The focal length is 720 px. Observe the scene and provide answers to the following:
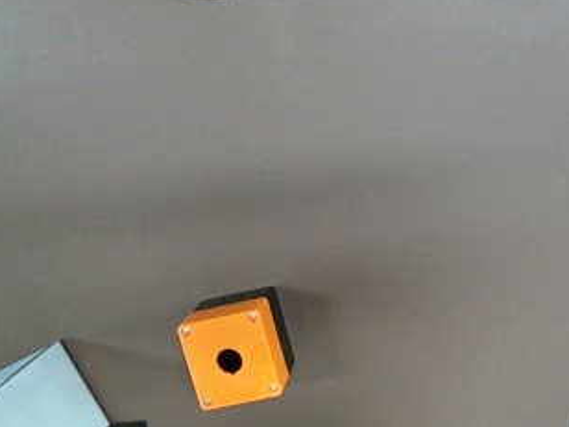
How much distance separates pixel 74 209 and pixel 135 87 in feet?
0.411

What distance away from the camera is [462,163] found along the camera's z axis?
0.599 meters

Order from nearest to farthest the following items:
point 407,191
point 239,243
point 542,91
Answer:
1. point 542,91
2. point 407,191
3. point 239,243

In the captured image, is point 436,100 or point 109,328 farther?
point 109,328

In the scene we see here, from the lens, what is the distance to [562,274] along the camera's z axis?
0.602 m

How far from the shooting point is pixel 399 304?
2.094 ft

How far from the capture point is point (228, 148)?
63.8 centimetres

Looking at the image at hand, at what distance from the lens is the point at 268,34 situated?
0.609 m

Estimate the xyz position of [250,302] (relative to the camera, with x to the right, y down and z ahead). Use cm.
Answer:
(-2.7, 7.5, 62.8)

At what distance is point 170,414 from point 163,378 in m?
0.037

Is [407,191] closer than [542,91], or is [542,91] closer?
[542,91]

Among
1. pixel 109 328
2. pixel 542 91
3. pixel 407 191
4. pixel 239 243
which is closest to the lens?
pixel 542 91

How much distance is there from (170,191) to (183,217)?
2.6 cm

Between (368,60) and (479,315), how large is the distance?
0.804ft

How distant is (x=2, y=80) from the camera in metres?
0.666

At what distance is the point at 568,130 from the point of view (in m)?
0.573

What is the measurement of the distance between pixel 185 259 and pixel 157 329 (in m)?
0.073

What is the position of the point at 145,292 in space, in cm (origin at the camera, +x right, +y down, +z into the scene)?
(-12.3, 7.1, 68.4)

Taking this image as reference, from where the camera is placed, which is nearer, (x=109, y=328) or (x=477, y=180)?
(x=477, y=180)

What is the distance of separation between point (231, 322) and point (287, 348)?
2.87 inches

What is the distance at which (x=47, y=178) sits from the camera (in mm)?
678

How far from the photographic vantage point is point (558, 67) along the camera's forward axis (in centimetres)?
56.4

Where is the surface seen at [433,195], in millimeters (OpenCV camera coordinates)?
(129, -16, 610)
